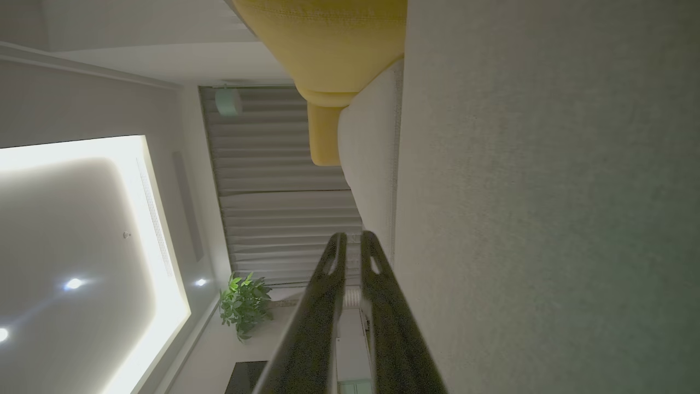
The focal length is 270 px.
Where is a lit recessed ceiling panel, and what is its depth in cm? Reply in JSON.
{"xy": [82, 246], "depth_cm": 199.6}
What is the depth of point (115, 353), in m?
2.243
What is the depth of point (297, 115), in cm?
358.7
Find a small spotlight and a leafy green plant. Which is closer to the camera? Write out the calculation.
Small spotlight: pixel (74, 283), depth ≈ 191.2 cm
Leafy green plant: pixel (243, 303), depth ≈ 343.2 cm
Compare the depths: 191.2 < 343.2
Closer: small spotlight
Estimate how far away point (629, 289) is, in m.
0.100
